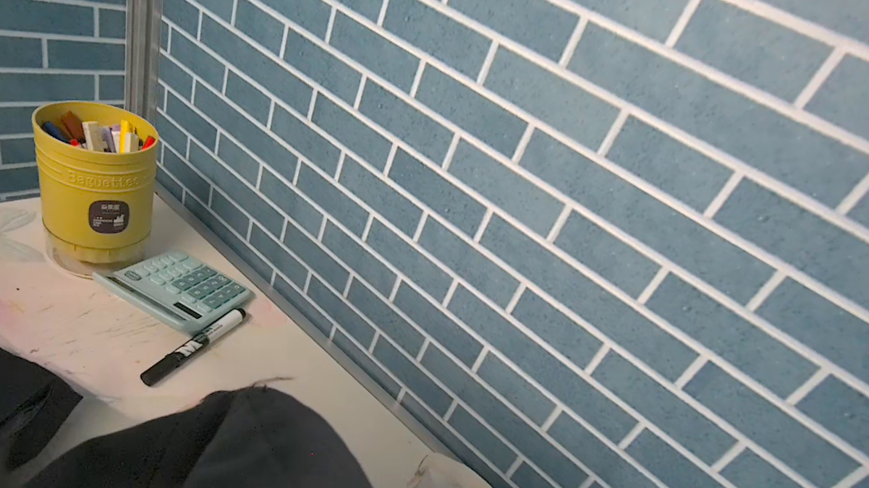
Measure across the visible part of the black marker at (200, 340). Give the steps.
Physical size ~ 14.3 cm
Edges: (143, 382), (243, 310)
Size in the image = sqrt((243 - 143)**2 + (382 - 310)**2) = 123 px
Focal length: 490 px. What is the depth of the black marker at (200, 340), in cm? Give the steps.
Distance from the camera = focal length * physical size / size in the image = 490 * 14.3 / 123 = 57.0 cm
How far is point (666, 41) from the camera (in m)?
0.364
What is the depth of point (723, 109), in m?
0.356
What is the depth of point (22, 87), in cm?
64.7
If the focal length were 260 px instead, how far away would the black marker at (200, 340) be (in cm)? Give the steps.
Distance from the camera = focal length * physical size / size in the image = 260 * 14.3 / 123 = 30.2 cm
